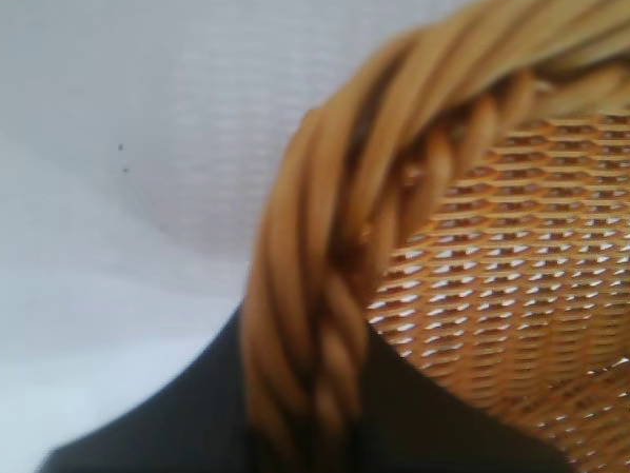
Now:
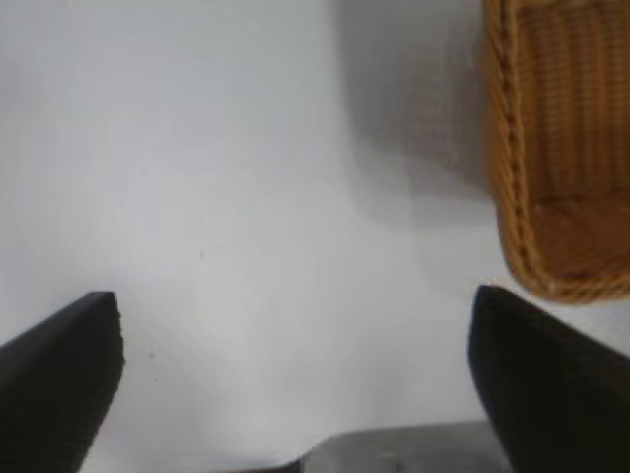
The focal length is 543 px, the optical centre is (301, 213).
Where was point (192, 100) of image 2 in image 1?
out of view
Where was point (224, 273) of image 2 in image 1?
out of view
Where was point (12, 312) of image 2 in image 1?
out of view
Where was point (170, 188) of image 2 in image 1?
out of view
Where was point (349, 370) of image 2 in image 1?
out of view
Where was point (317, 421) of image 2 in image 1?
out of view
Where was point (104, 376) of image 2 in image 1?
on the gripper
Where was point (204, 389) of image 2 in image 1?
out of view
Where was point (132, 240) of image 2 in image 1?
out of view
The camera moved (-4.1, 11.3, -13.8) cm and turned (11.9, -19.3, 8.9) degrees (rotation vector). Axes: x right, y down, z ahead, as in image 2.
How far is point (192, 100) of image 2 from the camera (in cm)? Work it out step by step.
In image 1: out of view, so can't triangulate
Depth by eye ≈ 33.6 cm
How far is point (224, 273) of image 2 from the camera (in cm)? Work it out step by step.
In image 1: out of view, so can't triangulate
Depth by eye ≈ 35.6 cm
